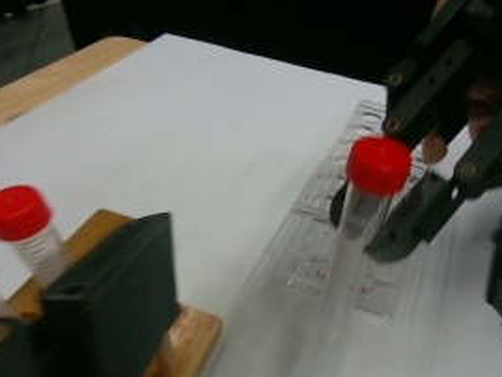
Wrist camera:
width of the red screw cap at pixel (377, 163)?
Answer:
It's about 0.8 inches across.
